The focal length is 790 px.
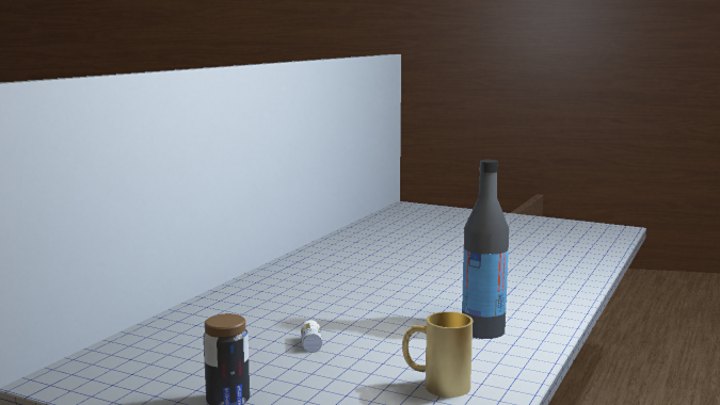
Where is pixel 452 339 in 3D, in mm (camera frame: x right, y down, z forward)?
(131, 193, 1111)

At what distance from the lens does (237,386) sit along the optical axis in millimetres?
1091

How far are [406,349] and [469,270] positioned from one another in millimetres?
224

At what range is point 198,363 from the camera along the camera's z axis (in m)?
1.249

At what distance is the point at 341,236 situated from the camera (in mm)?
1996

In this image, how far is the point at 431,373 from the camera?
44.74 inches

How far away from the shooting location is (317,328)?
131.1 centimetres

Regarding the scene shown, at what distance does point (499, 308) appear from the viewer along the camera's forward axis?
1334 mm

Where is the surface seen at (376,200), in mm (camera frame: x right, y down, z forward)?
(46, -5, 2249)

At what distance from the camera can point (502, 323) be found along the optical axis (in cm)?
134.8

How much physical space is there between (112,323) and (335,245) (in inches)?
26.16

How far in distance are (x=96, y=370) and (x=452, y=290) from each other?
2.283ft

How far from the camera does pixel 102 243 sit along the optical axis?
52.12 inches

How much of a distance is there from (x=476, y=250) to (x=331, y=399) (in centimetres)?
35.8

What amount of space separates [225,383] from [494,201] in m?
0.527

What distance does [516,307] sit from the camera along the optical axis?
1488 mm

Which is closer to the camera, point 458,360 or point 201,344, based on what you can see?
point 458,360

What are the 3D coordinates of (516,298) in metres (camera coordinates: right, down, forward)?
(0.306, 0.189, 1.534)

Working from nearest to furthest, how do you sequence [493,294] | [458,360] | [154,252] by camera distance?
[458,360], [493,294], [154,252]

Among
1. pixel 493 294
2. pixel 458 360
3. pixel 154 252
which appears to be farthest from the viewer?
pixel 154 252

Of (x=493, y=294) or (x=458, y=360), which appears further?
(x=493, y=294)

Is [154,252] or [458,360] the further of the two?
[154,252]

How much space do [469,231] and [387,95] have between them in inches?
39.53
